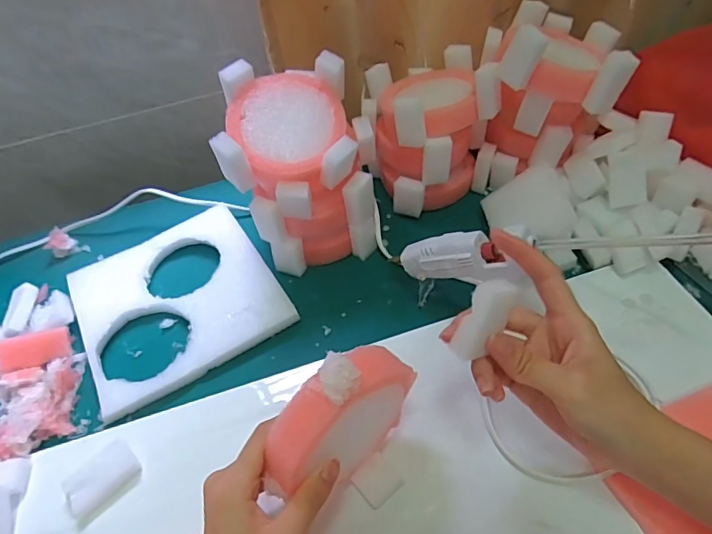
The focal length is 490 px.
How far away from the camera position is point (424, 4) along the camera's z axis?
0.530 meters

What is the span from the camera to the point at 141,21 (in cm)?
58.6

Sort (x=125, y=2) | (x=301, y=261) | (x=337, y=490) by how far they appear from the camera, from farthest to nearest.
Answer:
(x=125, y=2), (x=301, y=261), (x=337, y=490)

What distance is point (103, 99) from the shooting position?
0.623 metres

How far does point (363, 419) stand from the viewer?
0.344 metres

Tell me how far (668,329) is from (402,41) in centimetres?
41.1

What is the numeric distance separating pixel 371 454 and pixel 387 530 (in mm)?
48

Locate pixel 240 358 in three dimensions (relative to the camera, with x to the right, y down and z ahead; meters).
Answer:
(-0.102, 0.081, 0.434)

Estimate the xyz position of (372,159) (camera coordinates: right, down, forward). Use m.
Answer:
(0.019, -0.121, 0.550)

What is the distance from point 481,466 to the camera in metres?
0.343

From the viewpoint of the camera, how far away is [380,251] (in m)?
0.489

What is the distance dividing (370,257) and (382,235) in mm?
32

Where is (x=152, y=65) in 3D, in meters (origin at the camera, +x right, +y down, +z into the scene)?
(-0.255, -0.252, 0.617)

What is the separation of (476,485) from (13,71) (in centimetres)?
65.9

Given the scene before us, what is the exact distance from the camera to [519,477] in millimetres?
336

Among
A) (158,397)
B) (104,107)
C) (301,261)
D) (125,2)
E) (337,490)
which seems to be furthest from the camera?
(104,107)

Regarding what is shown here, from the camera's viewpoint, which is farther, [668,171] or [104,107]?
[104,107]

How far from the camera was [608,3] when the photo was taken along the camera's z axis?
2.047 ft

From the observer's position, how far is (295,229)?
45.5cm

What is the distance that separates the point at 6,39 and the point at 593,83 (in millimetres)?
617

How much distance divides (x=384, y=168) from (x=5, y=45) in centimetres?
45.0

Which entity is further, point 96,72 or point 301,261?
point 96,72
